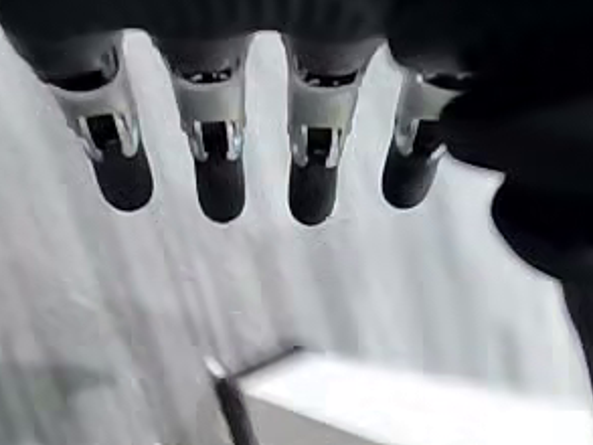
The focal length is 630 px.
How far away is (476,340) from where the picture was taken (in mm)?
798

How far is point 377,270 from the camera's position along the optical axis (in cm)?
74.5

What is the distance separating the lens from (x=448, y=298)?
785 mm

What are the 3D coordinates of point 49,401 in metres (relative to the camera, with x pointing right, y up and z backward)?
(-0.232, -0.167, -0.576)

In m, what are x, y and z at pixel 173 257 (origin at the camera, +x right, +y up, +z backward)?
(-0.124, -0.037, -0.643)

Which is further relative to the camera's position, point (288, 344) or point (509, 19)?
point (288, 344)

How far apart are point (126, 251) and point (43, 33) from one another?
1.808 feet

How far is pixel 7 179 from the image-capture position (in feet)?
1.92

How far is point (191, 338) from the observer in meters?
0.64

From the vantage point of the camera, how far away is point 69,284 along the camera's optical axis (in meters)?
0.60

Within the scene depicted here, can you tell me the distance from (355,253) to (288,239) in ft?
0.28

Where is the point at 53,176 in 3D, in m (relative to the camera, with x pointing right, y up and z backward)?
(-0.221, 0.038, -0.602)

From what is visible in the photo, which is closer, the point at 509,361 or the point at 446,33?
the point at 446,33

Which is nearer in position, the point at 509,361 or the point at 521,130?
the point at 521,130

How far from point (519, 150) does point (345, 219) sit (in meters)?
0.67

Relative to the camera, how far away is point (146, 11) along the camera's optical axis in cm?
8.2

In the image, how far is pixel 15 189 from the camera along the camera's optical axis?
23.11 inches

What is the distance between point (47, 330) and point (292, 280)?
25.6cm

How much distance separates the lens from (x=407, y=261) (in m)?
0.76

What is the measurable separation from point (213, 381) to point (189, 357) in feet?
0.12

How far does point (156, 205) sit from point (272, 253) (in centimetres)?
13.1
